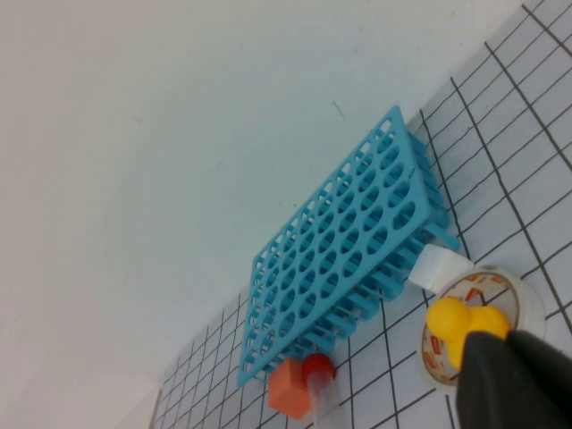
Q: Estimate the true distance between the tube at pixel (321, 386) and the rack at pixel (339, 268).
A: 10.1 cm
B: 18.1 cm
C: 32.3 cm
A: A: 10.1 cm
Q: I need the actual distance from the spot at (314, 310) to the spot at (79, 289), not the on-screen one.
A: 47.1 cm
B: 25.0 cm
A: A: 47.1 cm
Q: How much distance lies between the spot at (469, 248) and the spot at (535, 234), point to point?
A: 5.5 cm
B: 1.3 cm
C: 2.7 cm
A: A: 5.5 cm
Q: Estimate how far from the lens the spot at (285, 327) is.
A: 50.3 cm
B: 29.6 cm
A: A: 50.3 cm
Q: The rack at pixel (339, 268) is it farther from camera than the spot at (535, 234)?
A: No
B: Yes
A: B: Yes
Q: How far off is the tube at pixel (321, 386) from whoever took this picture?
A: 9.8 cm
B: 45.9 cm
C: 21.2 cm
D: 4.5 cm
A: B: 45.9 cm
